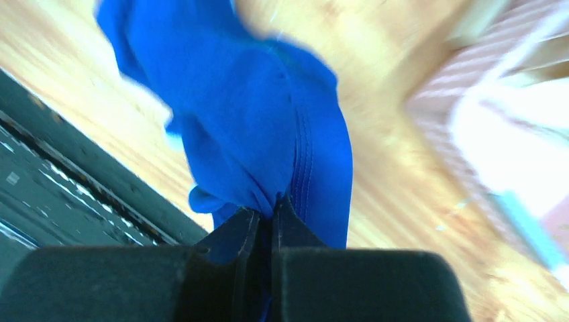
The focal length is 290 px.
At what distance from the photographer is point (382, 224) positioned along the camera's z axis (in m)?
0.269

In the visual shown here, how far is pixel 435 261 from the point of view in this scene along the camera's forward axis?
33mm

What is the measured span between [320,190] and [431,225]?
183 millimetres

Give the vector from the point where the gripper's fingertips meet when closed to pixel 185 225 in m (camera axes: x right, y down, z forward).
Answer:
(-0.078, 0.038, 0.102)

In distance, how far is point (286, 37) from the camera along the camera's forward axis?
0.729 ft

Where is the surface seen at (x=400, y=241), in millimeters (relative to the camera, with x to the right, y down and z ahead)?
(114, 78, 275)

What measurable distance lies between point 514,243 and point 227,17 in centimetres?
30.6

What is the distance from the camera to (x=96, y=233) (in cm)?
24.0

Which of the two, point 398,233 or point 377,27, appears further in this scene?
point 398,233

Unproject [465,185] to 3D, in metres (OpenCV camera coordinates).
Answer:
(0.161, 0.023, 0.251)

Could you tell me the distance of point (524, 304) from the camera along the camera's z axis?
12.27 inches

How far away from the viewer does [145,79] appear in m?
0.207

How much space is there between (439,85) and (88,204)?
29.1cm

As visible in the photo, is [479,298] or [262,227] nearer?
[262,227]

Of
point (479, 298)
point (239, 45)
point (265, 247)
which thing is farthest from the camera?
point (479, 298)

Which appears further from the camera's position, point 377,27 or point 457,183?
point 457,183

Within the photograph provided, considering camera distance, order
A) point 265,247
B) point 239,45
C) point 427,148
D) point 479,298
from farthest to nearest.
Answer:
point 479,298, point 427,148, point 239,45, point 265,247

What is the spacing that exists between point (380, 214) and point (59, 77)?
0.284m

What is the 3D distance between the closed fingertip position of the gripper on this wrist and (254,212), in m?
0.040

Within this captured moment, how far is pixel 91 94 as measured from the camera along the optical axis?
0.216 m

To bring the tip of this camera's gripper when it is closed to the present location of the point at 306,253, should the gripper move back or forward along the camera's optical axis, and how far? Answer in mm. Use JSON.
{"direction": "back", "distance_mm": 116}

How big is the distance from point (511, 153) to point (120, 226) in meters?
0.356

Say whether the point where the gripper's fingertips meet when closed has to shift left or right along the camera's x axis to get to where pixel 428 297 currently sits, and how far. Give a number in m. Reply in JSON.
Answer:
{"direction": "right", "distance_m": 0.021}

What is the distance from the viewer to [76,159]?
231mm

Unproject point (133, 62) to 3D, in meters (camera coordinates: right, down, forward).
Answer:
(-0.106, -0.069, 0.205)

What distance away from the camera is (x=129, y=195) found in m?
0.241

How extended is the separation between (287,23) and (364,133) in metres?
0.109
